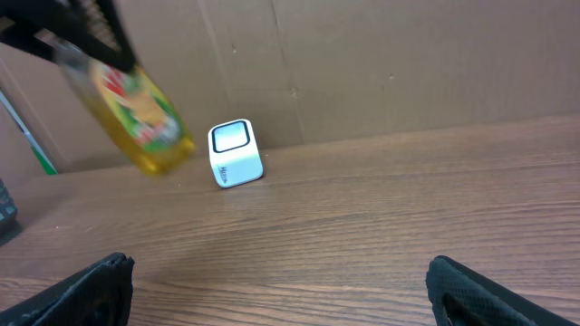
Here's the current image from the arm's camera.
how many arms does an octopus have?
an octopus has eight arms.

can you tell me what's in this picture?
a wood-look surface in front of a plain brownish wall, with a small white device standing near the back, a blurry item with a colourful label held up at the upper left, and dark gripper tips at the bottom corners.

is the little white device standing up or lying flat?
standing upright

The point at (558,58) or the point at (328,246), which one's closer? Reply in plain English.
The closer one is the point at (328,246).

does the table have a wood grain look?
yes, it does

